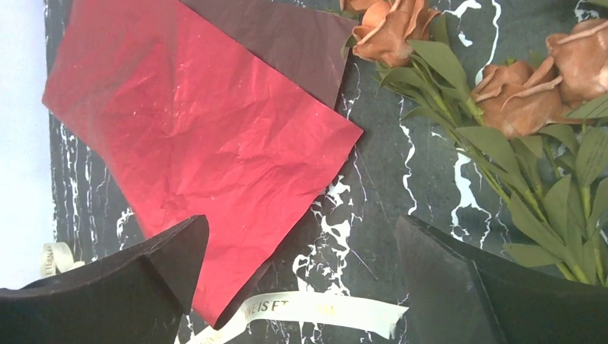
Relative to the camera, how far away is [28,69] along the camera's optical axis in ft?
2.186

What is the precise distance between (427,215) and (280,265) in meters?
0.144

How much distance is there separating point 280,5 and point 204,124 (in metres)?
0.136

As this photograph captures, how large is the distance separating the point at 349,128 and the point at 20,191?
716 mm

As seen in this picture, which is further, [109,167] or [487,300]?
[109,167]

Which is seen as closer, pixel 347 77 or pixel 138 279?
pixel 138 279

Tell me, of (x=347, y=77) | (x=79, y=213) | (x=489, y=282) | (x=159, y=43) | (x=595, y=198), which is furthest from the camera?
(x=79, y=213)

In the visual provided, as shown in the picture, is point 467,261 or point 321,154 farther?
point 321,154

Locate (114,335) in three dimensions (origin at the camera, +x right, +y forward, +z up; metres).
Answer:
(-0.043, 0.076, -0.038)

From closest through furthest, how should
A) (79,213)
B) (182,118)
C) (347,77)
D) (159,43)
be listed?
1. (347,77)
2. (182,118)
3. (159,43)
4. (79,213)

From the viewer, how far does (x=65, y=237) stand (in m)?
0.599

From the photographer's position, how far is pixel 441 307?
0.099 metres

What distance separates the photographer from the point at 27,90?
0.665m

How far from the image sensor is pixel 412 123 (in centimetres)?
23.9

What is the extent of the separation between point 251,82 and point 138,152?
15.0cm

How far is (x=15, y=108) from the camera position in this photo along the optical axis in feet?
2.137

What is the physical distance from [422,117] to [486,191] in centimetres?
6.5

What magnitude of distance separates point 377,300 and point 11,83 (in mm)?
778

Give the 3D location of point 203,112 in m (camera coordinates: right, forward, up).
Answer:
(-0.103, 0.348, 0.061)

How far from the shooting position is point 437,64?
0.606ft

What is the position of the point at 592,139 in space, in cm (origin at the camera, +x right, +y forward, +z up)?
(13.5, 15.5, 1.5)

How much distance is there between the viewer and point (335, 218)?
27.7cm

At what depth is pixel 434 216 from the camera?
0.232 meters
